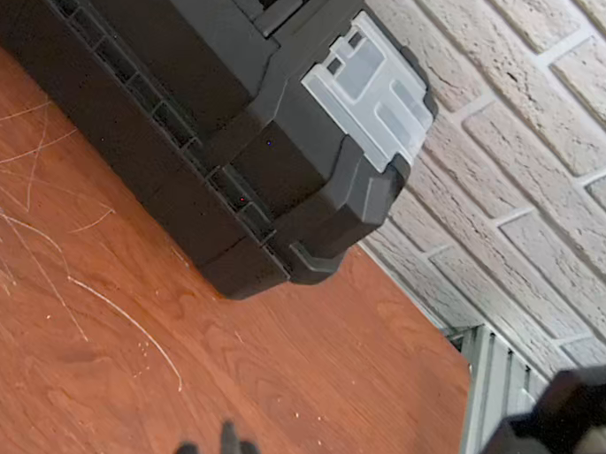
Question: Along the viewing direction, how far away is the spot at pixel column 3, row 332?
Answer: 0.388 metres.

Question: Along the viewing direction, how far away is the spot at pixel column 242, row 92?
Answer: 0.382 metres.

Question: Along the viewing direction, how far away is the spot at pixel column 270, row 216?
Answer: 0.427 metres.

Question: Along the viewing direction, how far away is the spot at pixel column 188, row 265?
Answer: 0.506 metres.

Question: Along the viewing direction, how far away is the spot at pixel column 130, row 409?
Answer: 0.432 metres.

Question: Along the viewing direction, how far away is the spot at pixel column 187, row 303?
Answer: 0.494 metres.

